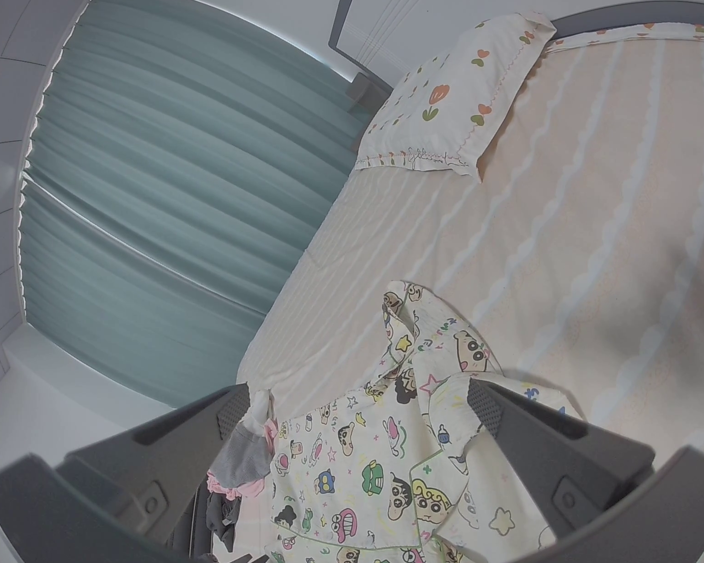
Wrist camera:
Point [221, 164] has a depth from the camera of 120.5 centimeters.
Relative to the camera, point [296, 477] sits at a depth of 38.2 centimeters.
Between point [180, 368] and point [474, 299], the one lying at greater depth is point [180, 368].
